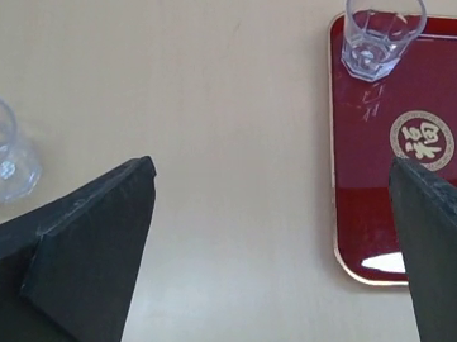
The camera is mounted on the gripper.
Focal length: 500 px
Which way should the camera pan to push the gold emblem at [420, 137] out of the frame as quickly as possible: right or left? -> Left.
To push the dark red rectangular tray at [446, 112] off the nearer of the photo's left and right edges, which side of it do I poke, left or right? -> Left.
